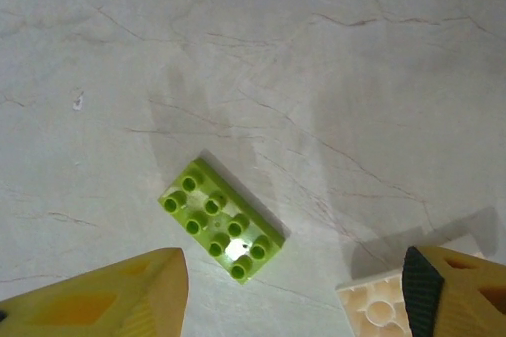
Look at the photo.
The along-axis distance from the fingertips to the upside-down beige brick located at 378,315 works out to 5 cm.
The end effector points straight at the upside-down beige brick located at 378,315 after shifting 4 cm right and 9 cm down.
The distance from the fingertips to the lime brick located at 221,220 is 11 cm.
